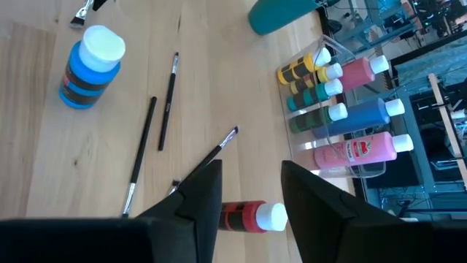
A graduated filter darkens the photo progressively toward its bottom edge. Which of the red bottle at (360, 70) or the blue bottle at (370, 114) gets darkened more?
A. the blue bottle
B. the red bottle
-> A
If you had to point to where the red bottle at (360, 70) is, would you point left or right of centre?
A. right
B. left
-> A
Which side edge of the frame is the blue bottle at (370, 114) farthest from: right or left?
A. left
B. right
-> A
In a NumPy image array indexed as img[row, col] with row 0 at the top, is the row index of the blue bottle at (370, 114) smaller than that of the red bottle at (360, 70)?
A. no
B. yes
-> A
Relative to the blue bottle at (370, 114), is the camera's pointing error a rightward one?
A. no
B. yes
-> A
